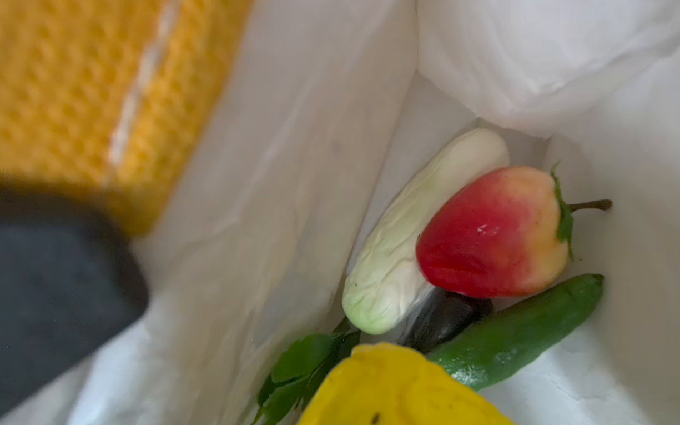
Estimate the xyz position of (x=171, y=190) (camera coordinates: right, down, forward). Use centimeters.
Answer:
(-2.1, -0.2, 5.3)

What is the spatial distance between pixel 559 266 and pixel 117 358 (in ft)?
0.56

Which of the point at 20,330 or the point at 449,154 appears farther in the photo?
the point at 449,154

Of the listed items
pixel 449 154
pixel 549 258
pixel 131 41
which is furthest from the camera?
pixel 449 154

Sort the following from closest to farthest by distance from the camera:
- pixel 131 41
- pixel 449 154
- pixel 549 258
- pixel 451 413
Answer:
pixel 131 41 < pixel 451 413 < pixel 549 258 < pixel 449 154

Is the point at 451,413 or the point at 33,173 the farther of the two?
the point at 451,413

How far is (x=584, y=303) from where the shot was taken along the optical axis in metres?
0.15

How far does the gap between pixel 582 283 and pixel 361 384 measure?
0.13 metres

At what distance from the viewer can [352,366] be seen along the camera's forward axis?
81mm

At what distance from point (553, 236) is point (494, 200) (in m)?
0.03

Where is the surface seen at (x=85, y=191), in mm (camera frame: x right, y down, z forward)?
(-29, -2, 49)

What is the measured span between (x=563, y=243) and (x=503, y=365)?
0.194 ft

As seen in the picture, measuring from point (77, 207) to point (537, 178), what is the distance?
0.549 ft

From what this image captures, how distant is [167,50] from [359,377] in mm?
62

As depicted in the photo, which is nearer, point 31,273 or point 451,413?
point 31,273

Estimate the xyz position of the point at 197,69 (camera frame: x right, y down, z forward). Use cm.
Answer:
(-1.6, -1.5, 4.8)

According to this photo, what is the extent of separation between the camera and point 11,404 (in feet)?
0.18

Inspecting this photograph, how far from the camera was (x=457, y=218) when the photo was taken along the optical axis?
6.99 inches

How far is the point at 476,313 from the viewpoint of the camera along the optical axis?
19.0 centimetres

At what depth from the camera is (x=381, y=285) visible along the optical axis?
8.52 inches

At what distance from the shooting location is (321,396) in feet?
0.26

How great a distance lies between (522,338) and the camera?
0.501 ft

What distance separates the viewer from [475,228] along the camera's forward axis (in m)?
0.17
